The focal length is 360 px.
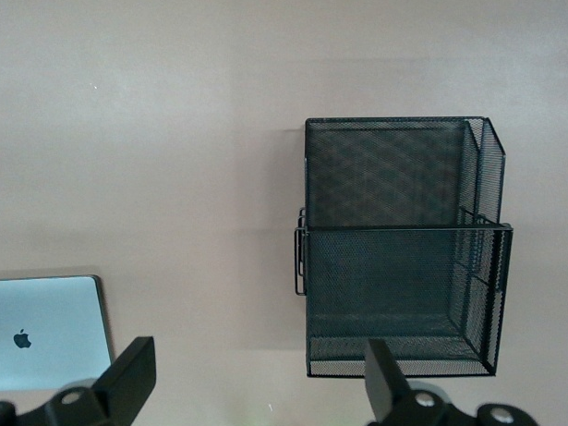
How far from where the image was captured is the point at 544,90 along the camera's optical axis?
0.527 m

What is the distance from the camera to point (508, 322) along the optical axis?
599mm

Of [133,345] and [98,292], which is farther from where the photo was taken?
[98,292]

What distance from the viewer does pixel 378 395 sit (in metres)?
0.128

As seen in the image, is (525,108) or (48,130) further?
(48,130)

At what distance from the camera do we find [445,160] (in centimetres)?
55.1

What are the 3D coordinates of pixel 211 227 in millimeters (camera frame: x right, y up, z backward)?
(-120, -24, -589)

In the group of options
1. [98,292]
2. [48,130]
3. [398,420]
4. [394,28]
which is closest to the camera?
[398,420]

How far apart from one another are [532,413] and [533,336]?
6.01 inches

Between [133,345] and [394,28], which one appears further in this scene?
[394,28]

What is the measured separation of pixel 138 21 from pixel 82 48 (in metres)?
0.095

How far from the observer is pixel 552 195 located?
555 mm

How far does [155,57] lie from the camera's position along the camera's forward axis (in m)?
0.540

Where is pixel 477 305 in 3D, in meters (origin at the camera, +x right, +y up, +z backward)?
(0.272, -0.130, -0.493)

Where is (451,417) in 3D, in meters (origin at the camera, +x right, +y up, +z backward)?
(0.048, -0.058, -0.100)

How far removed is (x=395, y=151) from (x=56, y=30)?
0.544 meters

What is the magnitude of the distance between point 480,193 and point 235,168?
0.359 metres

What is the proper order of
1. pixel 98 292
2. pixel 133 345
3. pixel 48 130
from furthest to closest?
pixel 98 292
pixel 48 130
pixel 133 345

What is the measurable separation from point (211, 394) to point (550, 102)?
0.743 m

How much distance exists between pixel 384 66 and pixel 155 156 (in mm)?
378

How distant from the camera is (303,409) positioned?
65.1cm

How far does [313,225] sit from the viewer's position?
0.580 meters

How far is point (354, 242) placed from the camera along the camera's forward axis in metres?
0.582
